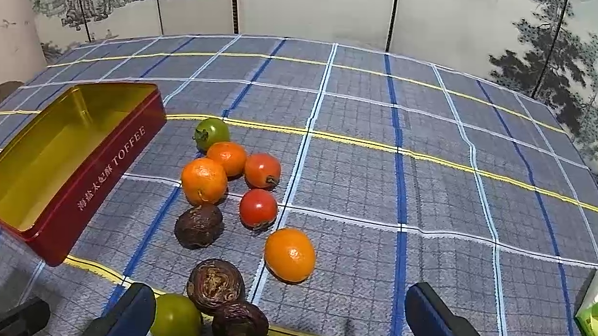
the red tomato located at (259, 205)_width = 3.0 centimetres
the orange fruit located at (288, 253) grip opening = 3.4 centimetres
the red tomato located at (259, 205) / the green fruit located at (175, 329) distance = 11.3 centimetres
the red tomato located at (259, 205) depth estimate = 23.0 centimetres
